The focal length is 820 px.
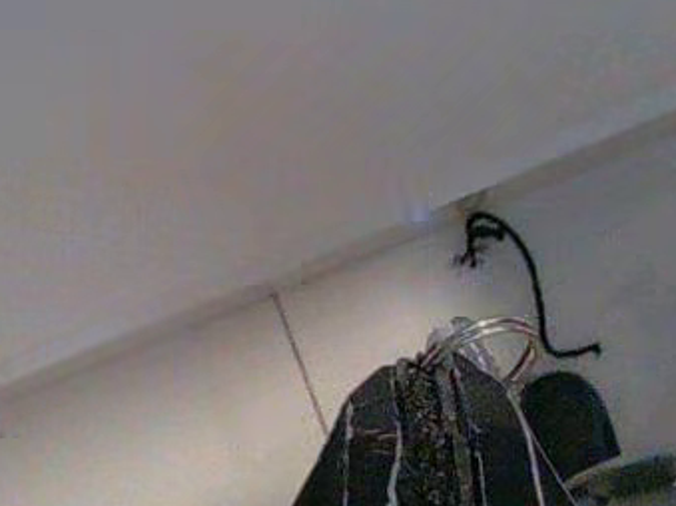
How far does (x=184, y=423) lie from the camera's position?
64.4 centimetres

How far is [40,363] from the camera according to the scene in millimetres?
588

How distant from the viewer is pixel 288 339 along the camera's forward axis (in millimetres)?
638

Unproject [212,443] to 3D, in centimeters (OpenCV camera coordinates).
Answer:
(-10.1, 15.2, 64.1)

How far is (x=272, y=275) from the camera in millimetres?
593

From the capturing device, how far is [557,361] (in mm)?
616

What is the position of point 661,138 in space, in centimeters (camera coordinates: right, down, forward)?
(23.6, -8.4, 60.0)

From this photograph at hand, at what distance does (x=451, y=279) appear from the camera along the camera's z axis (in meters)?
0.625

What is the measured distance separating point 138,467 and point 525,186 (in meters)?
0.375

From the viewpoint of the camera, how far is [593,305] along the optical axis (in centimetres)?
61.6

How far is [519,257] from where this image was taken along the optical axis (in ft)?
2.040

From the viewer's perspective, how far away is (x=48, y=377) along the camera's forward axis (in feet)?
2.143

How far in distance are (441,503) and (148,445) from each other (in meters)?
0.607

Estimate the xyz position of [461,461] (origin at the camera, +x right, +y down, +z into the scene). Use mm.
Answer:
(12, 21, 81)

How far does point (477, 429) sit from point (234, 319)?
22.39 inches
